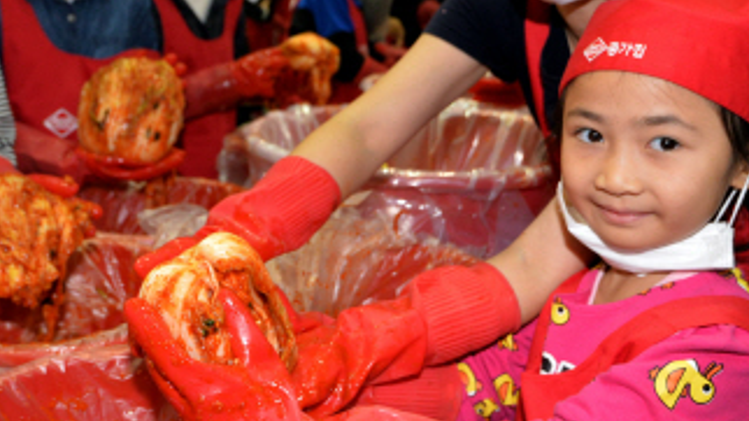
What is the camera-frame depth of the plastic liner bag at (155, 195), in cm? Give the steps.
Edges: (94, 202), (240, 189)
Physical size across the line of sight ≈ 32.9 cm
Apparent size = √((240 − 94)² + (202 − 189)²) = 147 px
Focal length ≈ 790 px
Depth = focal length × physical size / apparent size = 790 × 32.9 / 147 = 176.8 cm
